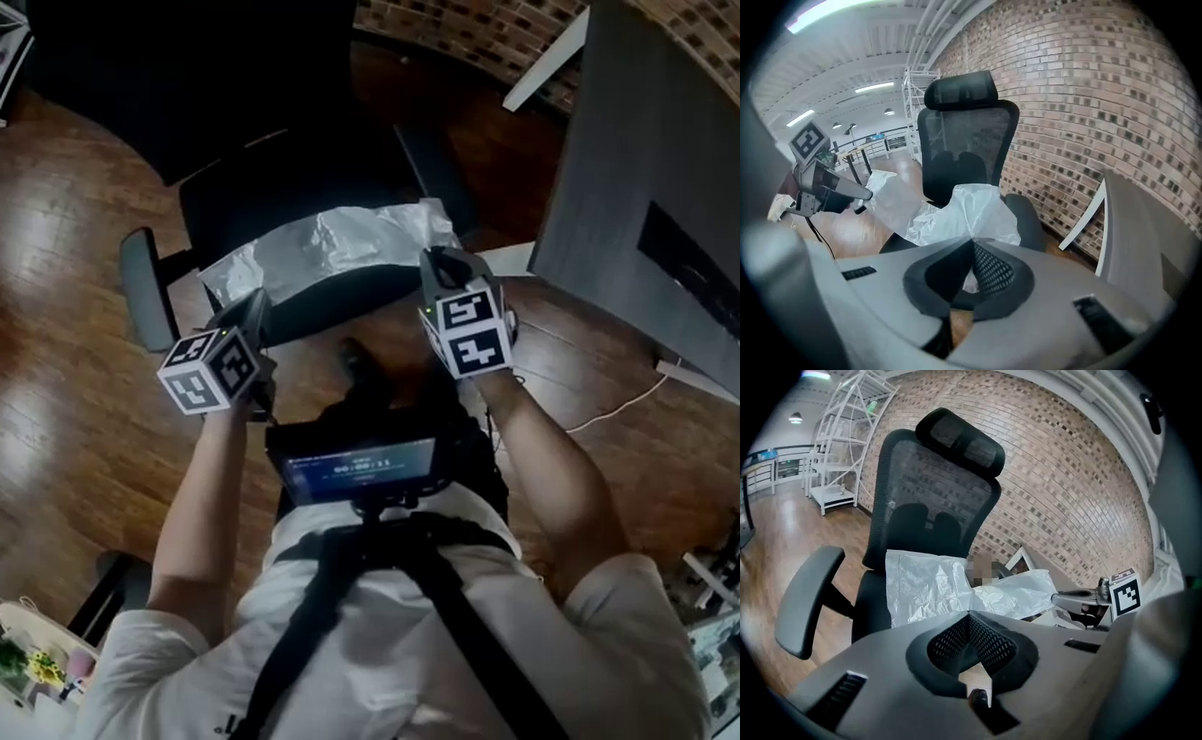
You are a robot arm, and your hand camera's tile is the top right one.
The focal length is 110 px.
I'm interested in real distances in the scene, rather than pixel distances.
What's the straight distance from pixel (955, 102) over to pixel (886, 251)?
roughly 72.4cm

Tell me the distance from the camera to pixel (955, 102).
roughly 42.0cm

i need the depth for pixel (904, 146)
roughly 370.9cm

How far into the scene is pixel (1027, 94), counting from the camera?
roughly 64.8cm

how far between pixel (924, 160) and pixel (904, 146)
roughly 409.9cm

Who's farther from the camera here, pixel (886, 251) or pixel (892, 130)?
pixel (892, 130)

